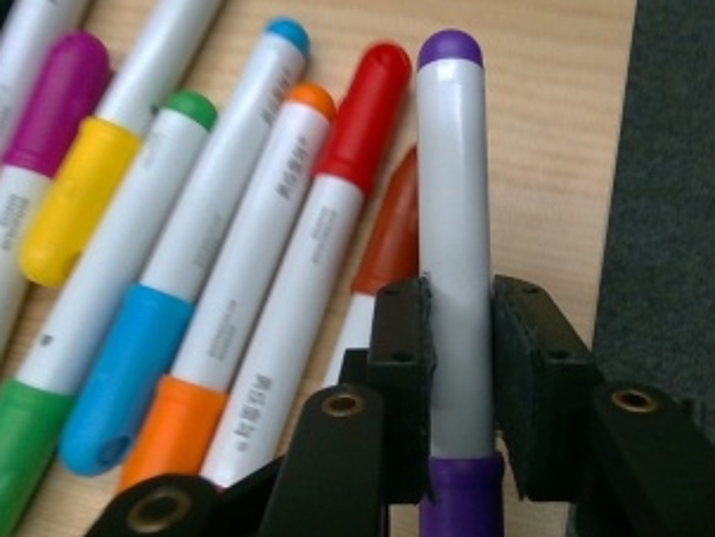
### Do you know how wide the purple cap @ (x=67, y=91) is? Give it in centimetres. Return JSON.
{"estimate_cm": 1.6}

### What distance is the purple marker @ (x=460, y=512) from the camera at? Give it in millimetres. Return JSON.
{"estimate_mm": 91}

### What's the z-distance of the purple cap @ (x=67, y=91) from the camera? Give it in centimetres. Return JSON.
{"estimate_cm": 14.8}

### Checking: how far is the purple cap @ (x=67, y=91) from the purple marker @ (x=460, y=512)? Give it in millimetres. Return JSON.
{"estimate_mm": 156}

